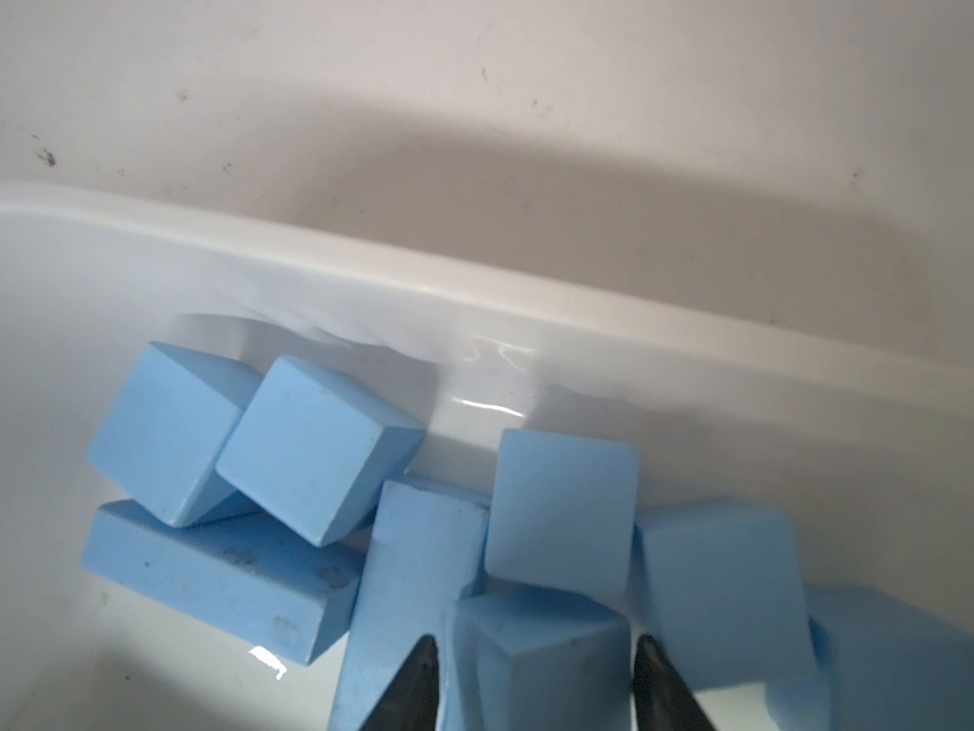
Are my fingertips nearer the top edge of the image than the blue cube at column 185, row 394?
No
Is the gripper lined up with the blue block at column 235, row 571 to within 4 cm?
No
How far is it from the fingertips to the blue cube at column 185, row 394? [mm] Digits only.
97
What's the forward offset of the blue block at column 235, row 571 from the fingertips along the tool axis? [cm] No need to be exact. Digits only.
1
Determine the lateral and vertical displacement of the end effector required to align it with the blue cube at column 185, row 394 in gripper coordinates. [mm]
left by 81, then up by 42
